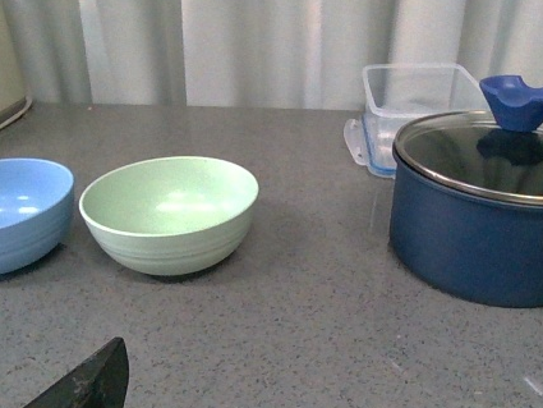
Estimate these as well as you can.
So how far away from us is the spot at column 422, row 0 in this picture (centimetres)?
About 68.3 cm from the camera.

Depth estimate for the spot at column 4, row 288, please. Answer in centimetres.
38.2 cm from the camera.

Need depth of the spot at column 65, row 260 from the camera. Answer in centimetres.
About 41.4 cm from the camera.

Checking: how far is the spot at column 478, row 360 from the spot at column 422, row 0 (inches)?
That's roughly 20.8 in.

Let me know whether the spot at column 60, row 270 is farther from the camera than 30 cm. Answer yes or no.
Yes.

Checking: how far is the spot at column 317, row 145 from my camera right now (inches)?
It's roughly 25.3 in from the lens.

